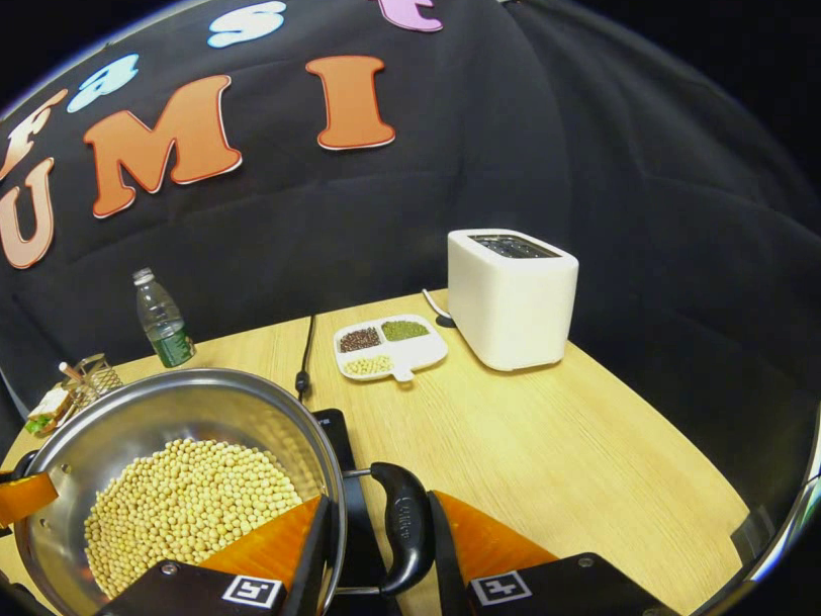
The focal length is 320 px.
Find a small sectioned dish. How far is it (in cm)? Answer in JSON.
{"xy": [372, 357], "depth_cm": 46.5}
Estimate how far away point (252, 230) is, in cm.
57.8
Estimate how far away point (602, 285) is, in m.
0.660
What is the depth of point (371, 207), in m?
0.605
